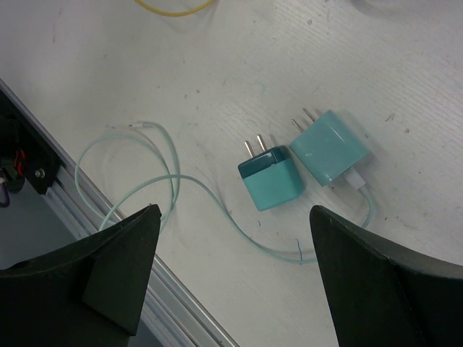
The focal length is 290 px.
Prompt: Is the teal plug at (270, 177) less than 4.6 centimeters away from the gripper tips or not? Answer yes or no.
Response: no

